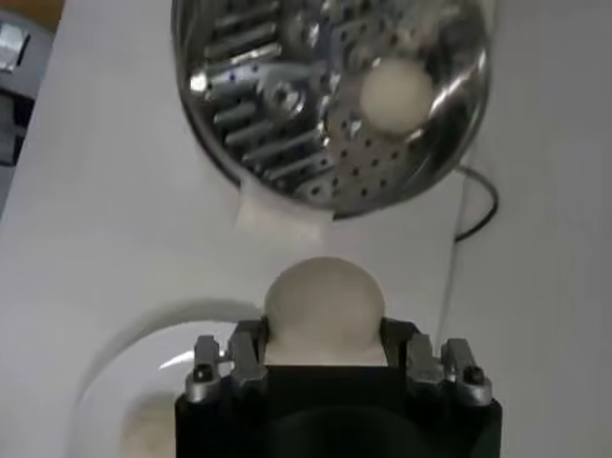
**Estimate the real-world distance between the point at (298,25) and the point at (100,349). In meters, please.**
I'd say 0.443 m.

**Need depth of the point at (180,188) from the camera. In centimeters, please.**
It's about 53.2 cm away.

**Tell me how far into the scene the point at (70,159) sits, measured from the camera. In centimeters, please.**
Estimated at 50.6 cm.

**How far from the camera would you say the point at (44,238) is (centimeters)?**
Depth: 49.4 cm.

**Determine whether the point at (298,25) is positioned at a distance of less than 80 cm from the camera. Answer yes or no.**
Yes

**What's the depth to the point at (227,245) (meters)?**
Estimated at 0.540 m.

